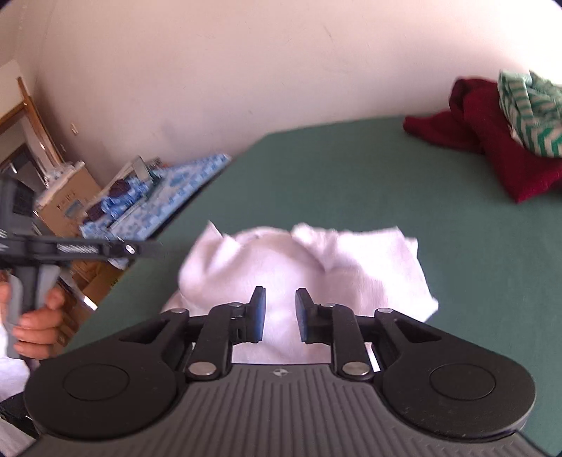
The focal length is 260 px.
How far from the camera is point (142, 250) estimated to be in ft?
0.73

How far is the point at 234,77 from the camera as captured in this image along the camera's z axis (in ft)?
2.16

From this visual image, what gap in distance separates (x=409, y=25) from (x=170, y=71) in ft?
2.44

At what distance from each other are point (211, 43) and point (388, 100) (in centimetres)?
52.0

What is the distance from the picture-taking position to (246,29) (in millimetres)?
534

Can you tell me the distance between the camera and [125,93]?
86.3 cm

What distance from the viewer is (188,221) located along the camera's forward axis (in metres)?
0.50

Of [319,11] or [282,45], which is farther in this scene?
[282,45]

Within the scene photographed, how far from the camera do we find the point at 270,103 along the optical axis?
0.68 m

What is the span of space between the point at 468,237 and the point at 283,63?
0.59 meters

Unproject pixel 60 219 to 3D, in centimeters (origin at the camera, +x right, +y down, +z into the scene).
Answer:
(-107.7, -6.2, 92.8)

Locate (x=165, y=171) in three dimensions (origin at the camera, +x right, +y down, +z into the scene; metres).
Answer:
(-0.449, -0.231, 0.913)

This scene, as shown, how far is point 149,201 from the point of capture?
0.72 metres

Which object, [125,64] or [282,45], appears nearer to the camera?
[282,45]

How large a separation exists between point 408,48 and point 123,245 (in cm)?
62.3

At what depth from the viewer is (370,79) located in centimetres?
51.3

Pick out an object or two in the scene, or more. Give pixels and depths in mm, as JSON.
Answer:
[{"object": "green bed", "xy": [351, 183], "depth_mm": 387}, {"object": "dark red garment", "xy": [491, 147], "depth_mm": 266}, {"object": "white garment", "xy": [301, 277], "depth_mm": 214}]

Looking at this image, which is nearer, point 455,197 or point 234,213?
point 455,197
